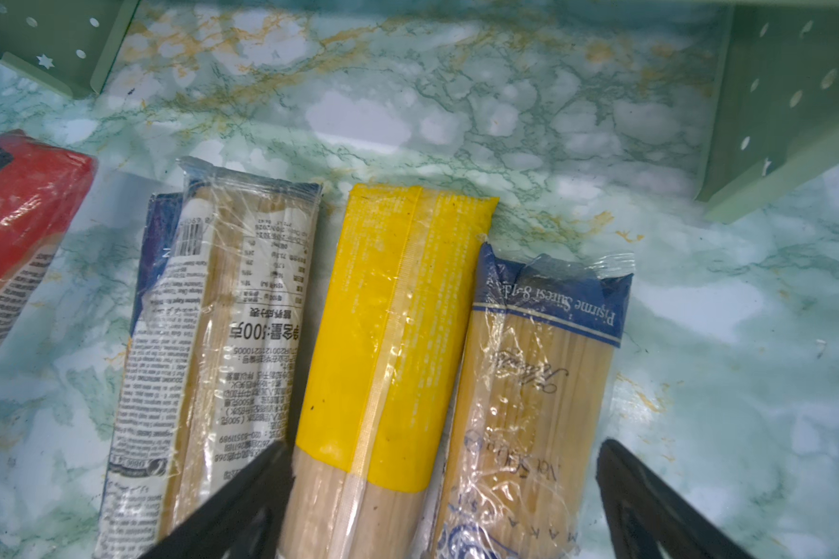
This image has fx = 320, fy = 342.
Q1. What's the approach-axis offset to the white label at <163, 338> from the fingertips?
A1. Around 63 millimeters.

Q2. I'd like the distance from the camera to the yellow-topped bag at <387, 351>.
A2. Around 159 millimeters.

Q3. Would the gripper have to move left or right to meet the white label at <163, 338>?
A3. Left.

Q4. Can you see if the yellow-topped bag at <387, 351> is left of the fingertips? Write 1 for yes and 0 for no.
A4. 1

